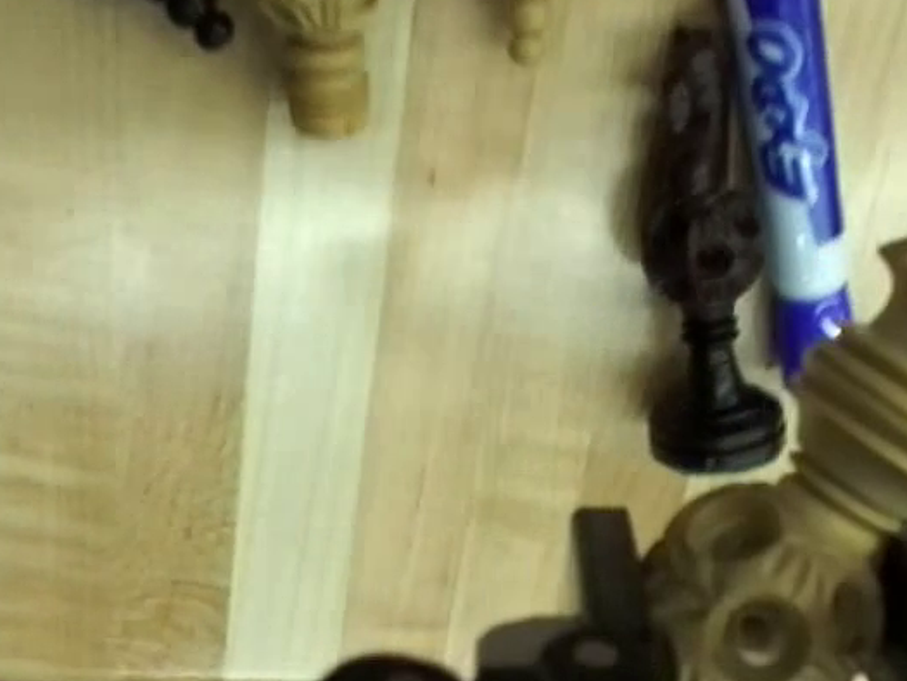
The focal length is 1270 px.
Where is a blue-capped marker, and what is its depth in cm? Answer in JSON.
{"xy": [811, 305], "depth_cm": 27.2}
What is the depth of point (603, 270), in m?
0.276
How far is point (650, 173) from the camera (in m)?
0.263
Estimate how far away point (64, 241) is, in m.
0.250
